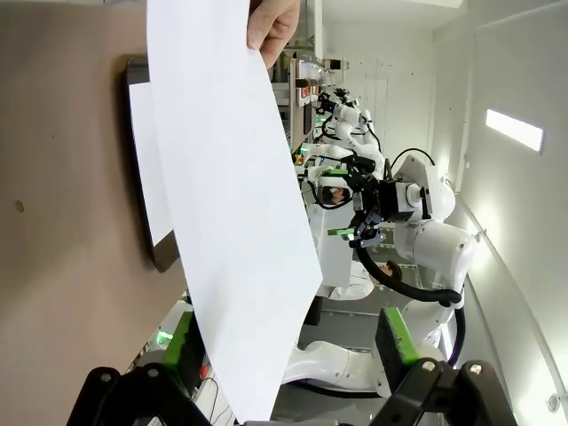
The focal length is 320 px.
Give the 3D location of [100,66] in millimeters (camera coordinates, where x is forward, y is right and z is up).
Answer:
(377, -282, 242)

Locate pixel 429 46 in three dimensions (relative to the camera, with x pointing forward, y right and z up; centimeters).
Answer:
(427.3, 228.9, 295.7)

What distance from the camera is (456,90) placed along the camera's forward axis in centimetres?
364.0

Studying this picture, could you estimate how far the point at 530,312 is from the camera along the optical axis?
6.086 ft

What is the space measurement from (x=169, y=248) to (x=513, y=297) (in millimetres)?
2661

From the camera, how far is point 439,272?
582mm

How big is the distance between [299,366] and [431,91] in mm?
5135

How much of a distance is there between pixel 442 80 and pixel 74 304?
5209 mm

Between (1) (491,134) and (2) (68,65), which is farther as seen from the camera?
(1) (491,134)

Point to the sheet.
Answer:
(232, 204)

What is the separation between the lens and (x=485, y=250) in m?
2.760

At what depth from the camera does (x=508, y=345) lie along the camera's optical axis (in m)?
2.103

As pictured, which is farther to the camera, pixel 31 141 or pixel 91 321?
pixel 91 321

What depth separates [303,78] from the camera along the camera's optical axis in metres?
2.109

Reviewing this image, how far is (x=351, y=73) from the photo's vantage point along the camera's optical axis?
15.652 ft

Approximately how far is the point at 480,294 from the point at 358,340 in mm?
1892

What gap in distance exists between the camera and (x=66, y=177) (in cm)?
35.3

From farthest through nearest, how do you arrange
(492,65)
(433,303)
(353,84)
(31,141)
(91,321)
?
1. (353,84)
2. (492,65)
3. (433,303)
4. (91,321)
5. (31,141)
